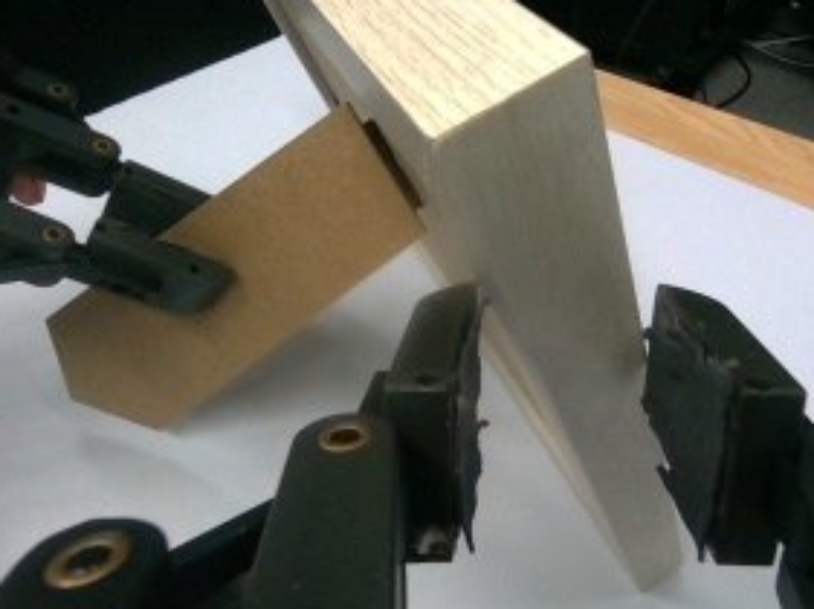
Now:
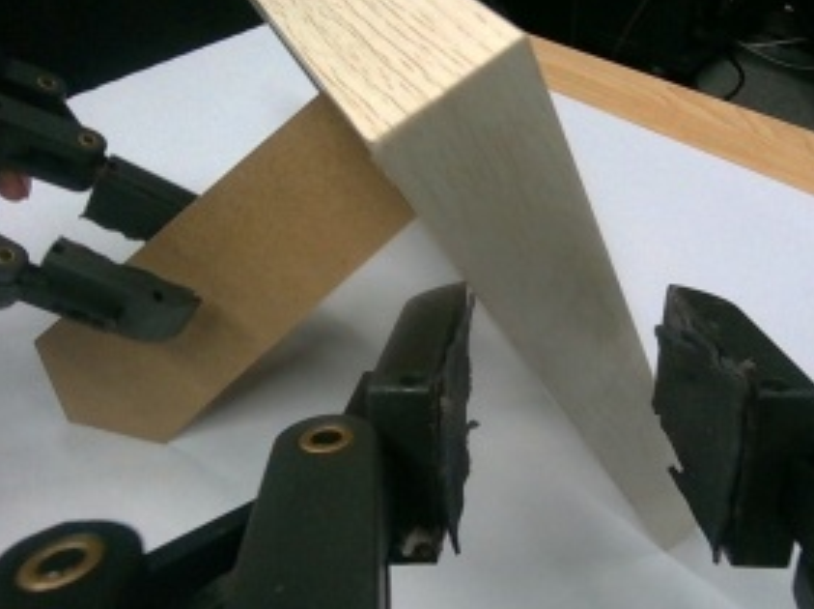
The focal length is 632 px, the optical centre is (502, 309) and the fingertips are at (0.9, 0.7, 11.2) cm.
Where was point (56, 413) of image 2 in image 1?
[59, 396]
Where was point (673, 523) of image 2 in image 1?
[653, 565]
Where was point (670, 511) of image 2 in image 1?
[652, 550]
